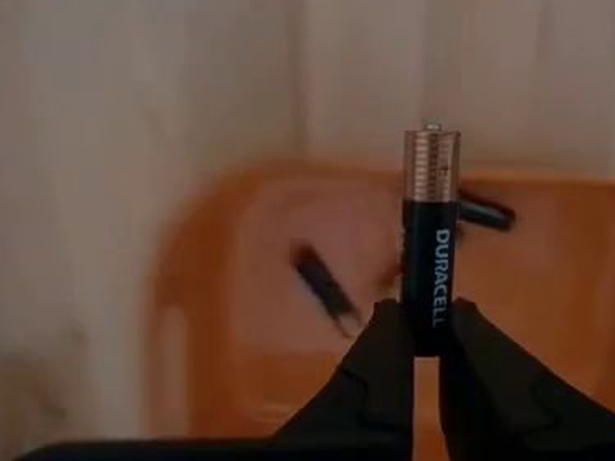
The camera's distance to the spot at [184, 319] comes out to 22.9 centimetres.
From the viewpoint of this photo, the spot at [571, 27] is 20.1 centimetres away.
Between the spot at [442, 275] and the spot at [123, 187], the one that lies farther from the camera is the spot at [123, 187].
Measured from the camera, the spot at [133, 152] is 20.9 centimetres away.
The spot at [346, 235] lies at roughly 22.2 centimetres from the camera.
